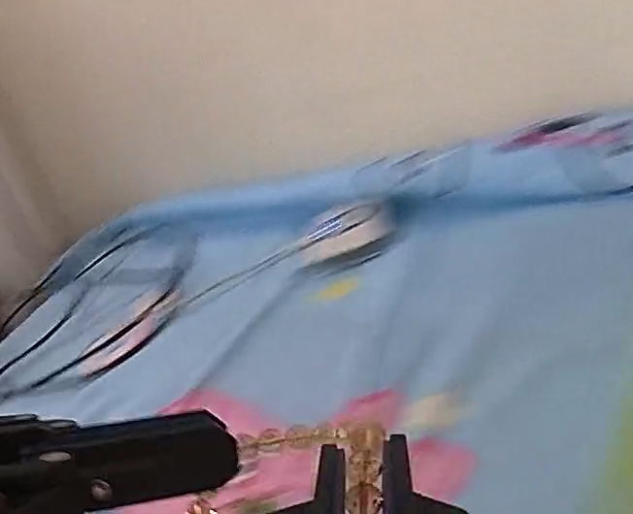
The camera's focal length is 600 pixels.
### Is the surface at (x=149, y=179) set back farther from the camera than the surface at (x=408, y=233)?
Yep

### Depth reading at the surface at (x=194, y=305)? No need to be exact.
Roughly 0.49m

### When you look at this picture and think about how far things are from the camera, which would you say is nearer, the surface at (x=163, y=465) or the surface at (x=592, y=183)?
The surface at (x=163, y=465)

### Let me know the depth of the surface at (x=392, y=38). No need to be exact.
Roughly 0.42m

### I'd like to know the distance between the surface at (x=392, y=38) and the surface at (x=592, y=183). No need to be exact.
Roughly 0.18m

### Where along the depth axis is the surface at (x=135, y=466), counting from the camera? No need to be exact.
Roughly 0.13m

